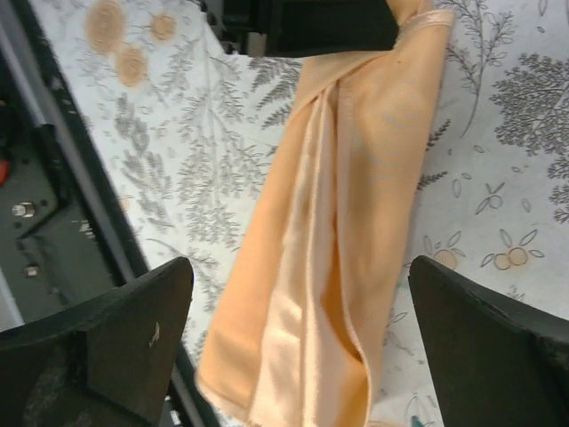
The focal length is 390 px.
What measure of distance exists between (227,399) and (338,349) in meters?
0.096

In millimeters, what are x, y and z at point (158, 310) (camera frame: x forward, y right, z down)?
(115, -37, 29)

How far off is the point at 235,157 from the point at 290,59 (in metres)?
0.073

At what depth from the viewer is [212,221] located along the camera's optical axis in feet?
0.898

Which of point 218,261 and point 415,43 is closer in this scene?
point 415,43

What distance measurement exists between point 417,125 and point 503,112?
46 mm

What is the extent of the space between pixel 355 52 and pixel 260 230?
113mm

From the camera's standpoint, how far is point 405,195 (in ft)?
0.682

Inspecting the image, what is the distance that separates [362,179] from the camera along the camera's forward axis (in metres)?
0.214

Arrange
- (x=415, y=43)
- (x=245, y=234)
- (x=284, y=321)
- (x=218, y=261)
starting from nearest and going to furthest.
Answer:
(x=415, y=43), (x=284, y=321), (x=245, y=234), (x=218, y=261)

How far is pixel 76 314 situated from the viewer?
0.092m

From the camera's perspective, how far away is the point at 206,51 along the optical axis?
0.872 feet

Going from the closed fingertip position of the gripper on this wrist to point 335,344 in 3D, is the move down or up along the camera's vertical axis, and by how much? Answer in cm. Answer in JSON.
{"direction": "down", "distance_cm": 4.8}

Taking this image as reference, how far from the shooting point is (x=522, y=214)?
19.6cm

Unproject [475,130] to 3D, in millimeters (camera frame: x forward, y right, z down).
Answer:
(203, 103, -45)

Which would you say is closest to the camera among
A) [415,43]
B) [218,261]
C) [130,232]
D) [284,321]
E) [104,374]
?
[104,374]

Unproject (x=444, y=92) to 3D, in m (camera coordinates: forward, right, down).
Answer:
(0.207, 0.088, -0.066)

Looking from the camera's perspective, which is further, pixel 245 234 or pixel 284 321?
pixel 245 234

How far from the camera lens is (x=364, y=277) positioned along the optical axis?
214mm

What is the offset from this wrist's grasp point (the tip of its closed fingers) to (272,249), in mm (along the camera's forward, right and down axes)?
(79, -13, 1)

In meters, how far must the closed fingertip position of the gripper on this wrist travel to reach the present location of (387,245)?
0.080

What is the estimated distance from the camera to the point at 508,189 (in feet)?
0.650

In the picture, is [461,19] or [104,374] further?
[461,19]

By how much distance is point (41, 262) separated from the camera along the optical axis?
0.342 m

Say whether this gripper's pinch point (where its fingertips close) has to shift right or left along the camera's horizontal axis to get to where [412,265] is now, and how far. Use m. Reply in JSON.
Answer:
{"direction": "right", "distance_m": 0.043}

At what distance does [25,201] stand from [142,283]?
0.291 m

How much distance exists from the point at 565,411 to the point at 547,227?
163 mm
